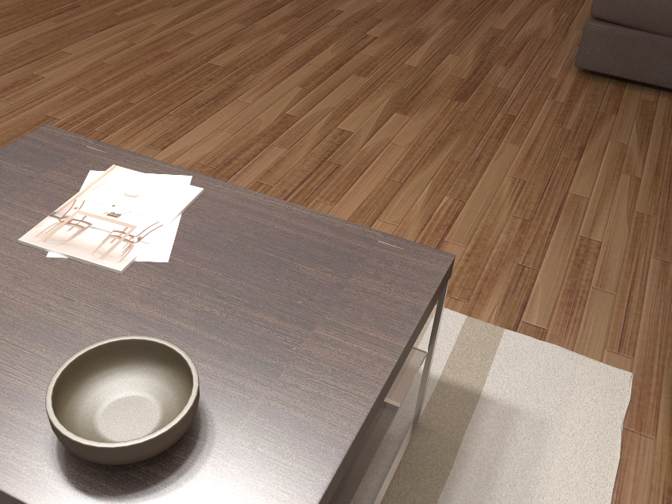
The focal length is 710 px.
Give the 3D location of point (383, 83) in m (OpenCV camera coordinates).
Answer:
(0.24, -0.84, 3.54)

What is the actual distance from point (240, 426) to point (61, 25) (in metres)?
3.41

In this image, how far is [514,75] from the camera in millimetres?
3743

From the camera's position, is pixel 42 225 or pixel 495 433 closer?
pixel 42 225

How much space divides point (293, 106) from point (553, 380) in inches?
72.1

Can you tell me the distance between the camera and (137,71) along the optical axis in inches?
136

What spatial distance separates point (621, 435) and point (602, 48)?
2.45m

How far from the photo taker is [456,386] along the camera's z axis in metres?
1.94

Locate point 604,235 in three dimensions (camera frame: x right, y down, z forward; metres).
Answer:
(0.99, -0.06, 2.60)

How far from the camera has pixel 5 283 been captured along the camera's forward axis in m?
1.33

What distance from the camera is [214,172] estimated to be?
9.06 feet

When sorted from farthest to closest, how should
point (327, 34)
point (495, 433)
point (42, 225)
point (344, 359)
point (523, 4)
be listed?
1. point (523, 4)
2. point (327, 34)
3. point (495, 433)
4. point (42, 225)
5. point (344, 359)

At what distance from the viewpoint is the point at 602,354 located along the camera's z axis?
2096 millimetres

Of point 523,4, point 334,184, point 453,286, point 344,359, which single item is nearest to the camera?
point 344,359

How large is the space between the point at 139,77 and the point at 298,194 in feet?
4.08

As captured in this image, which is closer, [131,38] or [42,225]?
[42,225]

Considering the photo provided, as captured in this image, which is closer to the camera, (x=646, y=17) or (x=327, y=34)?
(x=646, y=17)

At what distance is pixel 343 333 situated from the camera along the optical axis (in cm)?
129

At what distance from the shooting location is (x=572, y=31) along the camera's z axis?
172 inches

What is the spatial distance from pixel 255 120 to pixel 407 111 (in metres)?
0.72

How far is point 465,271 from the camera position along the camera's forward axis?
7.78ft

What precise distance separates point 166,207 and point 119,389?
20.9 inches

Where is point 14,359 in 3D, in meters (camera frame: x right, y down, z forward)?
(-0.54, 0.18, 1.18)
